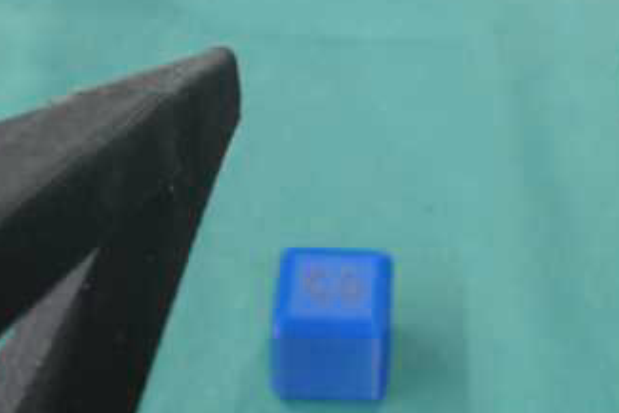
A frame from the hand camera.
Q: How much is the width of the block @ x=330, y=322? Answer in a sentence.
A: The block @ x=330, y=322 is approximately 3.9 cm in width.
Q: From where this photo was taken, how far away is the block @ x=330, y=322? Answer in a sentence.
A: The block @ x=330, y=322 has a depth from the camera of 40.8 cm.
